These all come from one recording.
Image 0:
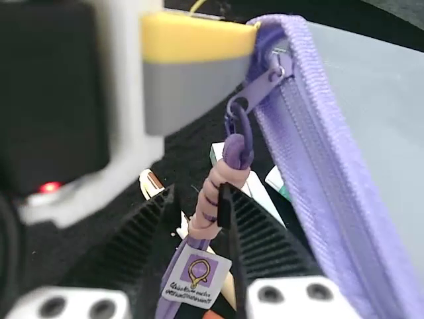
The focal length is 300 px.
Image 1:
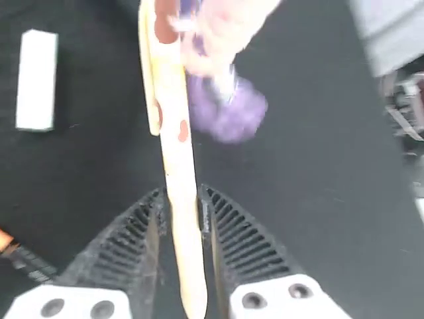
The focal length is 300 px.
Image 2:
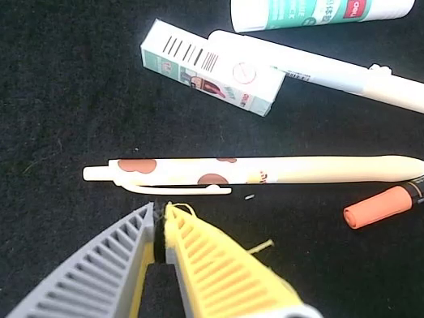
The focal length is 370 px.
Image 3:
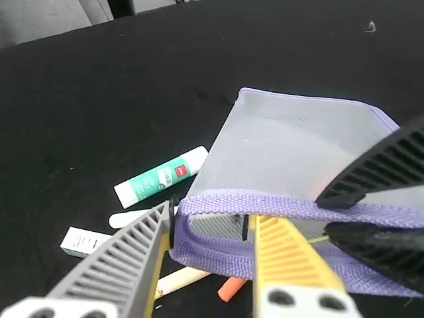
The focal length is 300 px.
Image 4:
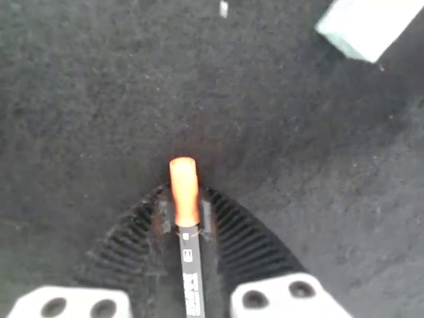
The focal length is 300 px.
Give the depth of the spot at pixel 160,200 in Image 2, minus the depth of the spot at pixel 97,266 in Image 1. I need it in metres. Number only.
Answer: 0.070
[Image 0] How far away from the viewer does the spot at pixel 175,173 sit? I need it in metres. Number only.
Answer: 0.231
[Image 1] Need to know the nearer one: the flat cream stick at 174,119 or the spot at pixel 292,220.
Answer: flat cream stick at 174,119
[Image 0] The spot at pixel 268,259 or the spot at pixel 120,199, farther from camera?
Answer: spot at pixel 120,199
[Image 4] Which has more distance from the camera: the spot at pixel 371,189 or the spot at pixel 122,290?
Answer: spot at pixel 371,189
